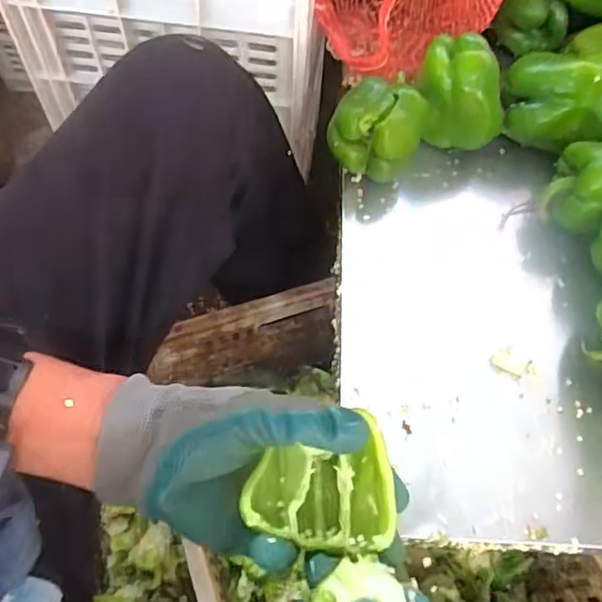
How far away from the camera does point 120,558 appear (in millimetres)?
695

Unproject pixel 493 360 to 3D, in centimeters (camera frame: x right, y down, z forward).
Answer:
(15.7, 4.8, 46.2)

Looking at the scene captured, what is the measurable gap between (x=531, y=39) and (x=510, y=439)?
451 millimetres

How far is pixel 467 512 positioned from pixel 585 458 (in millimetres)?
104

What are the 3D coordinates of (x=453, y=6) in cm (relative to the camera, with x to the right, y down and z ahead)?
(14.7, -28.3, 54.4)

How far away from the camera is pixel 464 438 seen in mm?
429

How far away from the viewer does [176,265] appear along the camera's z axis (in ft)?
1.47

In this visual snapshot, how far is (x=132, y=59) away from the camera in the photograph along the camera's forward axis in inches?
16.74

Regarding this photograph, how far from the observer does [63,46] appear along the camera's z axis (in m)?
0.56

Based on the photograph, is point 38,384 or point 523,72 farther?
point 523,72

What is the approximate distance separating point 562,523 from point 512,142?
0.36m

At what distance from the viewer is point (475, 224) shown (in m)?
0.54

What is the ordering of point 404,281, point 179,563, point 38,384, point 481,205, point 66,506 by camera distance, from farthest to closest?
1. point 179,563
2. point 481,205
3. point 404,281
4. point 66,506
5. point 38,384

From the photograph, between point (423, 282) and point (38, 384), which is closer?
point (38, 384)

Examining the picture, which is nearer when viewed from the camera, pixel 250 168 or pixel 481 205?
pixel 250 168

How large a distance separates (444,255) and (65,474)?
13.99 inches

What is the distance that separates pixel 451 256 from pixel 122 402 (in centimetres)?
32.1

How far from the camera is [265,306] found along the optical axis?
60.4cm

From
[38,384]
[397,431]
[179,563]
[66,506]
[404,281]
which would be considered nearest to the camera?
[38,384]

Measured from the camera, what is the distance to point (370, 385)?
43.8cm

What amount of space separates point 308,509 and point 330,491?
1.6 centimetres

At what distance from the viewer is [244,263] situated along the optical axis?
2.025 feet

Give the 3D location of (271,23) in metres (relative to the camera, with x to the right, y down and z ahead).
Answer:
(-0.027, -0.252, 0.514)
